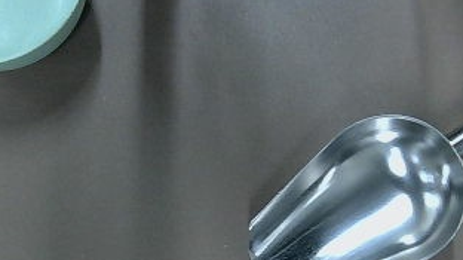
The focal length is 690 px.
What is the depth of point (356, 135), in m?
0.444
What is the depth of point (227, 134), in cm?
48.0
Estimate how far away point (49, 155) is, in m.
0.481
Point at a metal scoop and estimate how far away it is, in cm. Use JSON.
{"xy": [379, 201], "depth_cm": 44.5}
